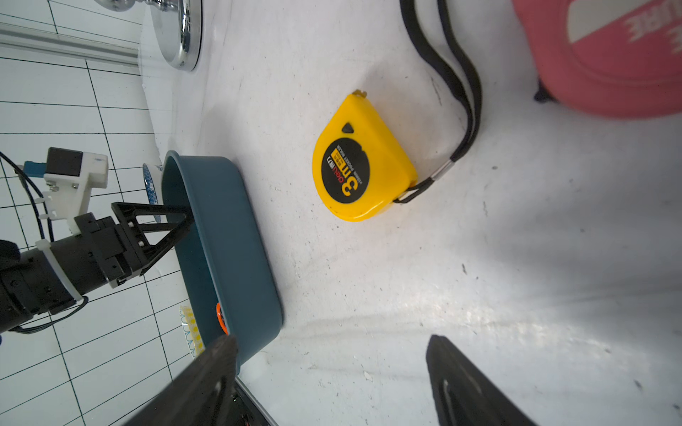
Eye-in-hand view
Query: In the direction the fingers point, how far is the dark teal storage box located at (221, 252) ahead of the jaws? Answer in cm.
Result: About 14.0 cm, forward only.
Query: Relative to the gripper, how far over to the left or right is the dark teal storage box? Answer in cm.
Result: It's 11.6 cm left.
